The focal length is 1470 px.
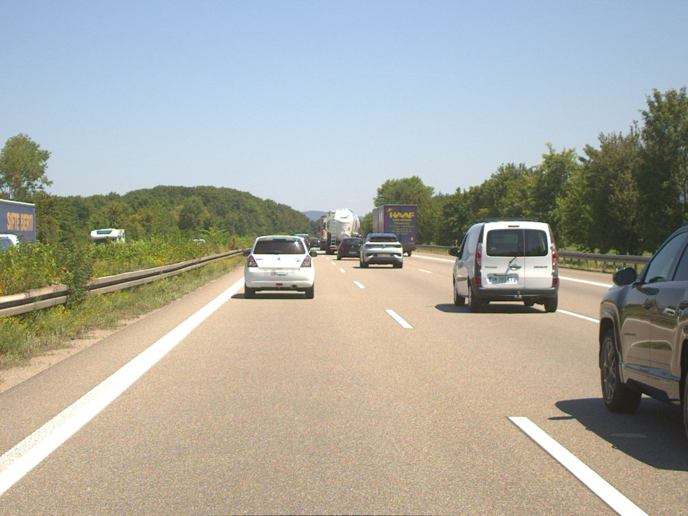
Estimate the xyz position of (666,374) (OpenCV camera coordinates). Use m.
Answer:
(2.49, 0.89, 11.42)

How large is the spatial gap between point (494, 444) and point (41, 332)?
9.05 metres

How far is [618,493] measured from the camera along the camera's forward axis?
8825mm

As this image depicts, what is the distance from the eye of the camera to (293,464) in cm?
984

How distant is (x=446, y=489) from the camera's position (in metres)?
8.88

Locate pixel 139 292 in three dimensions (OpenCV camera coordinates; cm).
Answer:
(-418, 69, 2995)

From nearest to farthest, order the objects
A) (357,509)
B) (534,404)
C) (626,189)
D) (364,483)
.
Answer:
(357,509)
(364,483)
(534,404)
(626,189)

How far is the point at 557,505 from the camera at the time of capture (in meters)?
8.44

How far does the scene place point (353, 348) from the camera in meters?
19.7

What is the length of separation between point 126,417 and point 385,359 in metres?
6.20

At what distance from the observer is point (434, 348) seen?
19720mm

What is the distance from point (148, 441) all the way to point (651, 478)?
12.1 ft

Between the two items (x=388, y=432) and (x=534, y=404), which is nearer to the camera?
(x=388, y=432)

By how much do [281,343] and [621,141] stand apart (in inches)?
2397

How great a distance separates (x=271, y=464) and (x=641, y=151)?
231 ft

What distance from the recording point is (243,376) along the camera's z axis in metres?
15.8

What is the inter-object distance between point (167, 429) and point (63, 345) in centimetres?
804

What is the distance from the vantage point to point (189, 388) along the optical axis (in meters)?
14.6

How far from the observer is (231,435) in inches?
441

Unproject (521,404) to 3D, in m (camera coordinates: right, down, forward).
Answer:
(1.62, 1.32, 13.43)

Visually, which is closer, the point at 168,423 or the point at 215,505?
the point at 215,505

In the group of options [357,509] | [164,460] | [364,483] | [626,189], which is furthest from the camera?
[626,189]

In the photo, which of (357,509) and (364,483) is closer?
(357,509)
